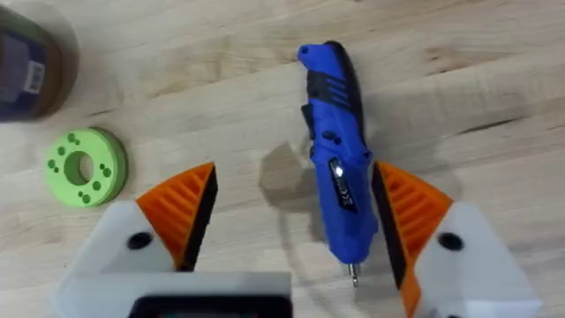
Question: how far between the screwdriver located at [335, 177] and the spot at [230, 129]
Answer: They're about 127 mm apart.

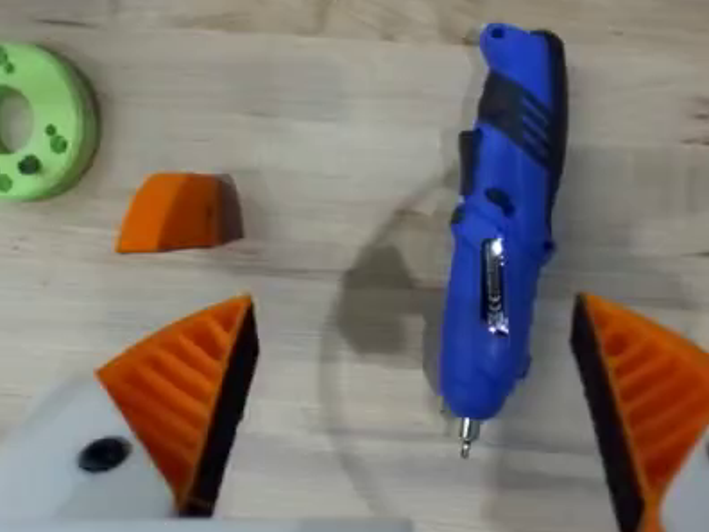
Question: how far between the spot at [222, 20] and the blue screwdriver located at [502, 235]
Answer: They're about 198 mm apart.

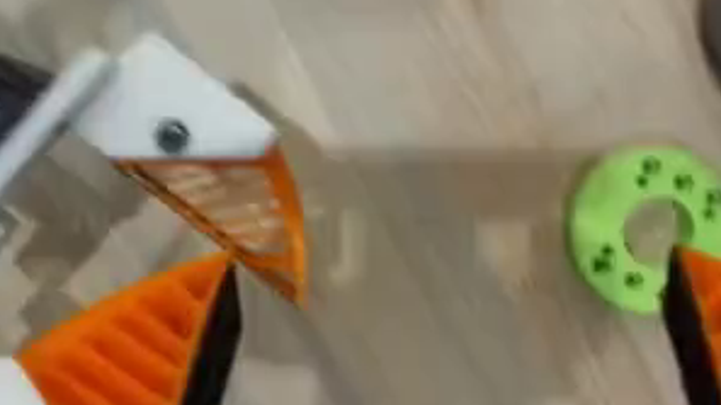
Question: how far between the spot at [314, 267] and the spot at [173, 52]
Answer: They're about 203 mm apart.

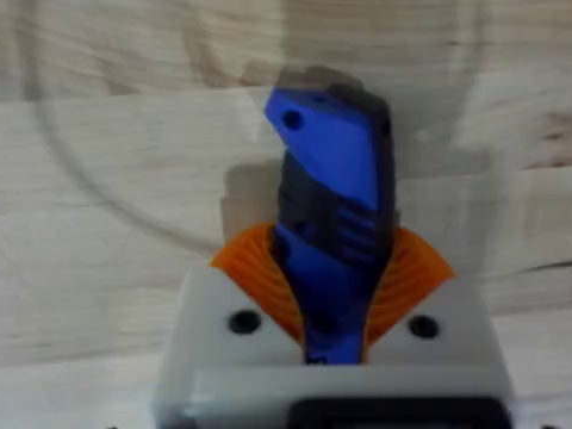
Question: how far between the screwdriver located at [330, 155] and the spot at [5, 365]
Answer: They're about 200 mm apart.

